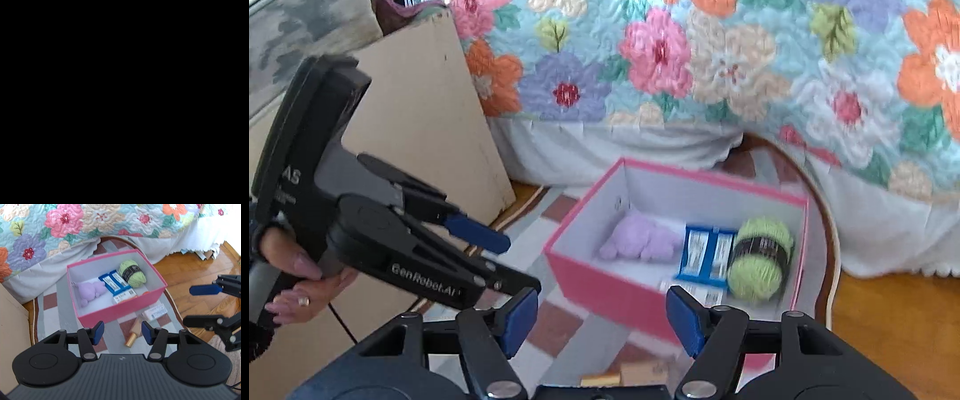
Measure the wooden floor near (188,268) to the pink box near (120,309), straight line. Report lengths in millimetres.
My estimate is 518mm.
Measure the bed skirt near (200,234) to pixel (118,315), straight line. Report lengths in millimetres.
My estimate is 622mm.
Measure pixel (43,222) to pixel (200,254), straight line. Report lengths in millimetres.
My estimate is 946mm.
